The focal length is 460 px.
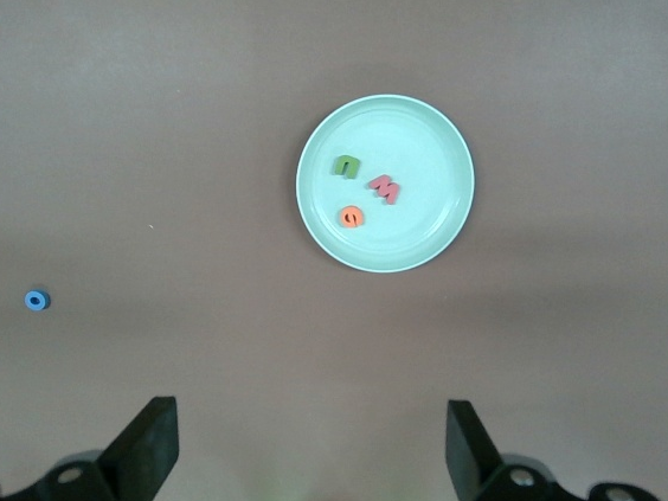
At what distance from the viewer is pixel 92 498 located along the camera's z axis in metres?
0.101

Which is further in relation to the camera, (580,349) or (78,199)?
(580,349)

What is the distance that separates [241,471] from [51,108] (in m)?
0.518

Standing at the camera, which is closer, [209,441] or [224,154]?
[224,154]

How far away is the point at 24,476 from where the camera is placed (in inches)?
25.43

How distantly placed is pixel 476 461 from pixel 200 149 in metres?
0.482

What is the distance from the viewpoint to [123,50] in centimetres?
49.8

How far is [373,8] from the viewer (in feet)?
1.586

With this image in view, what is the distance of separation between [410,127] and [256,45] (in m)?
0.190

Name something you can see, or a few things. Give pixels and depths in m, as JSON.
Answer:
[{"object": "green plate", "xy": [438, 135], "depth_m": 0.502}]

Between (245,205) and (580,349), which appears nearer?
(245,205)

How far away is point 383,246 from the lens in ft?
1.783

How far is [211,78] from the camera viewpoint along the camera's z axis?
50.5 centimetres

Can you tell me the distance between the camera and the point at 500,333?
1.900ft

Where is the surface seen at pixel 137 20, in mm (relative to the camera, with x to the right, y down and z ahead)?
(-210, -247, 490)

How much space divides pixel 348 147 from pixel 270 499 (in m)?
0.498

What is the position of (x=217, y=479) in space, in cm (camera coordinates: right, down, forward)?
(-16.2, 31.8, 64.3)

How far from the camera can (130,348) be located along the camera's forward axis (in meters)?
0.592
